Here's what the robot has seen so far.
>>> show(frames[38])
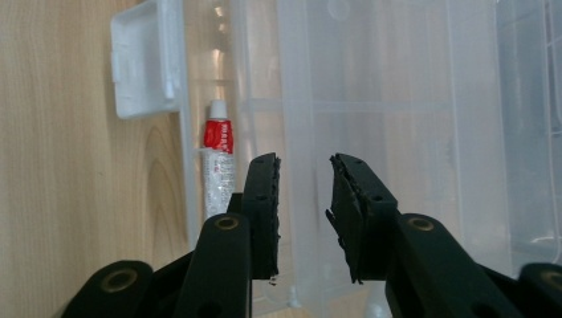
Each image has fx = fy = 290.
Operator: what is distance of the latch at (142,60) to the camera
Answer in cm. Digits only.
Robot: 18.0
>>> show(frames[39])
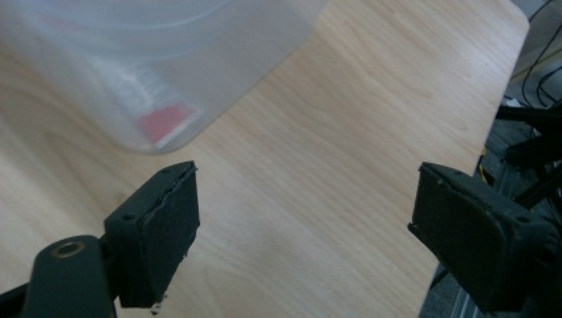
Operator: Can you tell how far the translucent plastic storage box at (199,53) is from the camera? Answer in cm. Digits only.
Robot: 19.5
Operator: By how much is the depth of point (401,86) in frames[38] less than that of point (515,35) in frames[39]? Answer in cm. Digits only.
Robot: 4.5
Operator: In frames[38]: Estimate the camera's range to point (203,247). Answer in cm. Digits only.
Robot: 6.2
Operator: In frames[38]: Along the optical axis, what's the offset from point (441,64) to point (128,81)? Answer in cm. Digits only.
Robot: -11.1
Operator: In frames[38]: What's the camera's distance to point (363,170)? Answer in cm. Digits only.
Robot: 9.2
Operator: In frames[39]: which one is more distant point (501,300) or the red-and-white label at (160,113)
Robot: red-and-white label at (160,113)
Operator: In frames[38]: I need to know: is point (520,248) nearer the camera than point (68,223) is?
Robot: no
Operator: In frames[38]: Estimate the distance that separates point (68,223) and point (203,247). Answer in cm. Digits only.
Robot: 21.4
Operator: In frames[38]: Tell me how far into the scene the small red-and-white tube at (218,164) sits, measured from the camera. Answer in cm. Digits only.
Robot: 24.8
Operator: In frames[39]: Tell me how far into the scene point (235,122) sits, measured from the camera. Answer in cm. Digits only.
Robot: 18.5
